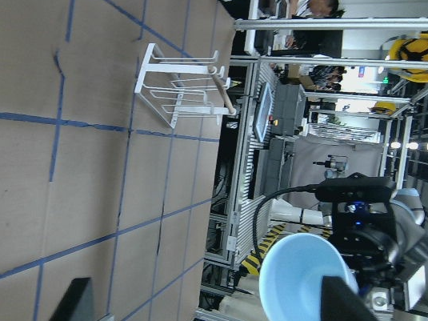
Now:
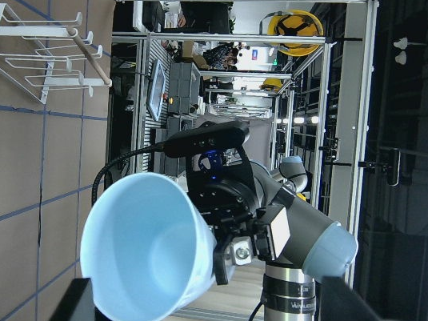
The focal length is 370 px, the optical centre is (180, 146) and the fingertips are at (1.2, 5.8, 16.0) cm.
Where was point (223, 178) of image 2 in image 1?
[367, 225]
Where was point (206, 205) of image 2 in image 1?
[349, 248]
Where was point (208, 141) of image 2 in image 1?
[356, 193]
